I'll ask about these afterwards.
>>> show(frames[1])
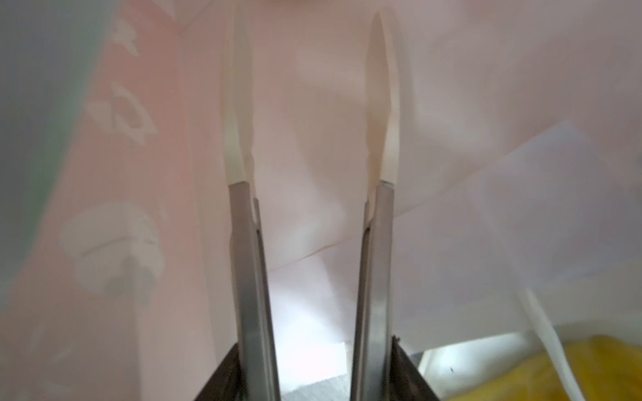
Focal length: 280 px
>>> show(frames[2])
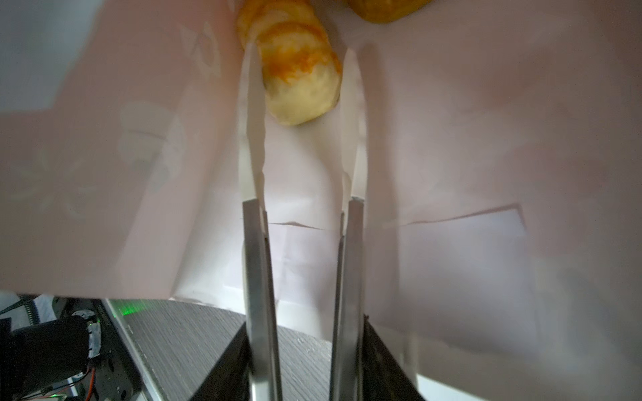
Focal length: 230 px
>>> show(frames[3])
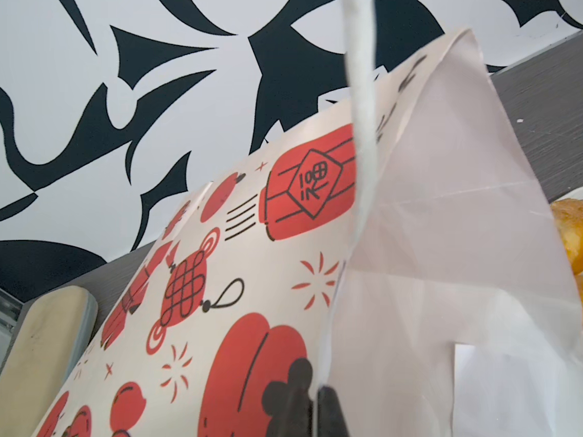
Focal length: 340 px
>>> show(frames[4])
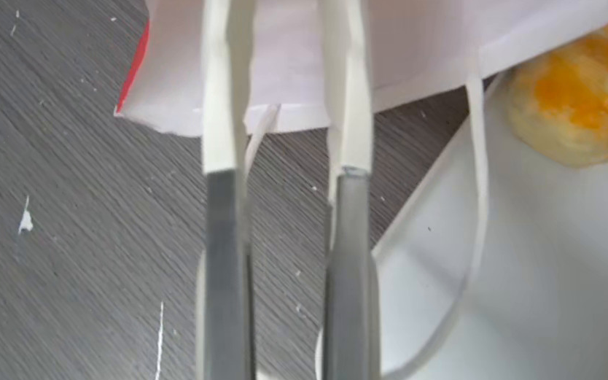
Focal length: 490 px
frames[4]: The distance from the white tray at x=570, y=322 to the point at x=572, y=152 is 3in.
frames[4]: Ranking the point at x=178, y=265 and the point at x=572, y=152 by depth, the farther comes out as the point at x=178, y=265.
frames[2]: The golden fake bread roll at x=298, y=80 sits 6in from the camera.
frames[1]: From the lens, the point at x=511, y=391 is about 5in away.
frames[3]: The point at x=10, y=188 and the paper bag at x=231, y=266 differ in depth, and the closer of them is the paper bag at x=231, y=266.
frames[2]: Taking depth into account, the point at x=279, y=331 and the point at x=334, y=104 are 7in apart.
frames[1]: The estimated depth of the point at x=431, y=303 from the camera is 6in.
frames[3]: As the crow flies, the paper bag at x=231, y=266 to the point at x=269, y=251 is 1in.
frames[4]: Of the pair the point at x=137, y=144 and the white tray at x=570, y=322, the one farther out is the point at x=137, y=144.
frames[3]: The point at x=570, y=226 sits 11in from the camera.
